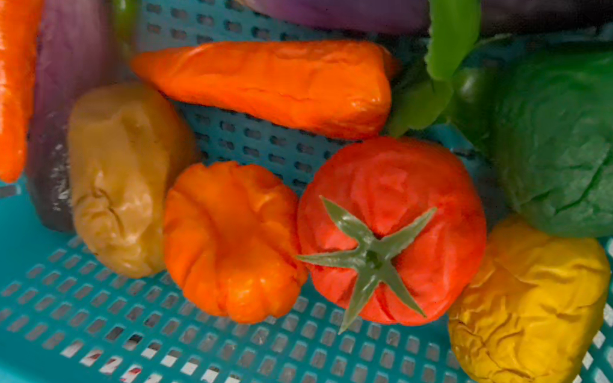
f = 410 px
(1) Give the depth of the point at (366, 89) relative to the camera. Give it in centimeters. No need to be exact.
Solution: It's 16 centimeters away.
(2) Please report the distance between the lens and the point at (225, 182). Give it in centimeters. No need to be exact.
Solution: Its depth is about 18 centimeters.
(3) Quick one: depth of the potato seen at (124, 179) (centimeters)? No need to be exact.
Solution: 19 centimeters.
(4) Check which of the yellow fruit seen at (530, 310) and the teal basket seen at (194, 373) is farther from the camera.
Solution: The teal basket is the farther one.
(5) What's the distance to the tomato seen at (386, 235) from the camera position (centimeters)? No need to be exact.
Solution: It's roughly 14 centimeters from the lens.
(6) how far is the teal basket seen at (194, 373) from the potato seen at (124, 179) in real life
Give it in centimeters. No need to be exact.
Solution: Just about 9 centimeters.
